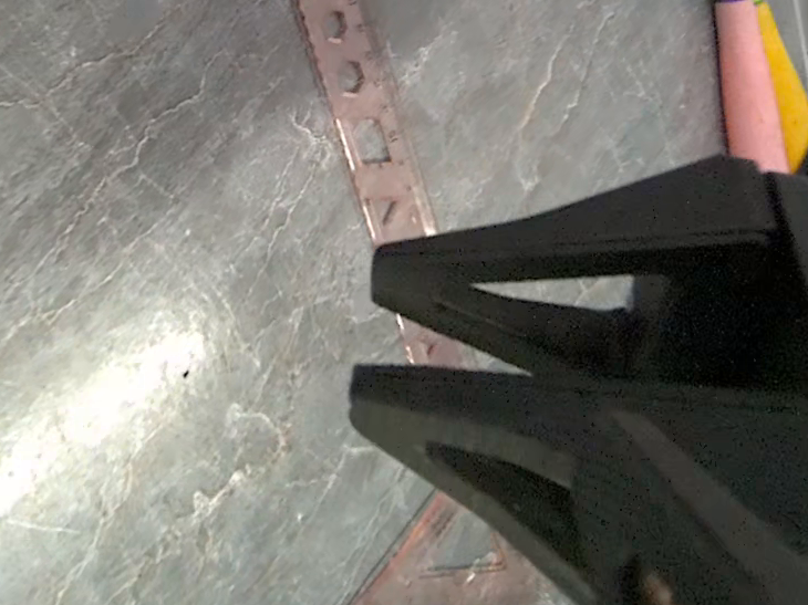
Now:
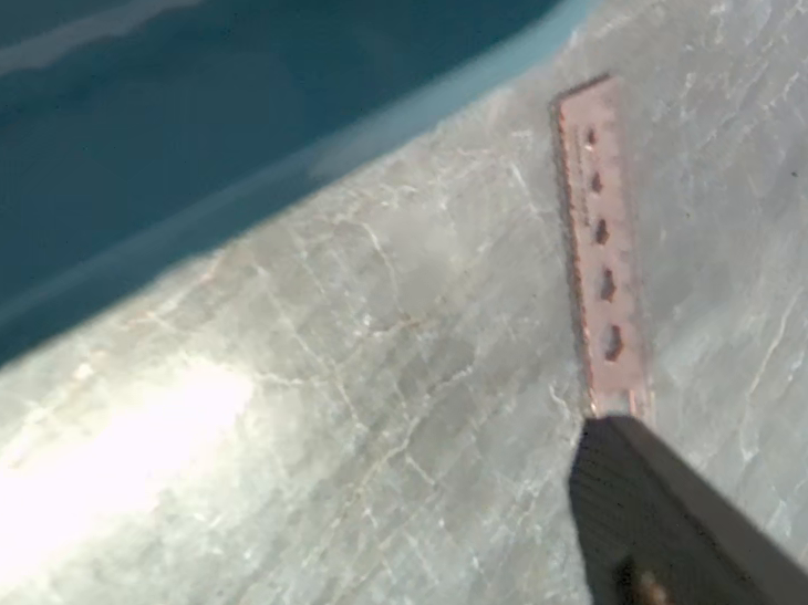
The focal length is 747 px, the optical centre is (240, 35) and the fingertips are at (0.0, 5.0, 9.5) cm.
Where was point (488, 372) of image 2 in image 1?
[218, 101]
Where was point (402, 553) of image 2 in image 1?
[148, 257]
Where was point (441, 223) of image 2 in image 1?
out of view
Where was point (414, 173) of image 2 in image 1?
out of view
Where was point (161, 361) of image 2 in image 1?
out of view
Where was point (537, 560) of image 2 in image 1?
[301, 269]
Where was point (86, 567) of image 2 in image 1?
out of view
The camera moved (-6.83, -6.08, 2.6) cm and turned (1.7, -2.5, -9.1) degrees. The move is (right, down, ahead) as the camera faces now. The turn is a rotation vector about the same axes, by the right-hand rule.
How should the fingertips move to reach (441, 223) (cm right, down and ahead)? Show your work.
In image 1: out of view, so can't triangulate
Estimated depth ≈ 19.3 cm
Right of the camera ≈ 5.2 cm
Down from the camera ≈ 4.6 cm
From the fingertips = (right, down, depth) - fingertips = (5.2, 4.6, 19.3) - (0.0, 5.0, 9.5) = (5.2, -0.4, 9.8) cm
Between the fingers? no
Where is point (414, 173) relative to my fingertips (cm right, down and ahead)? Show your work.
In image 1: out of view, so can't triangulate
Estimated depth ≈ 18.7 cm
Right of the camera ≈ 4.4 cm
Down from the camera ≈ 3.2 cm
From the fingertips = (right, down, depth) - fingertips = (4.4, 3.2, 18.7) - (0.0, 5.0, 9.5) = (4.4, -1.8, 9.2) cm
Between the fingers? no
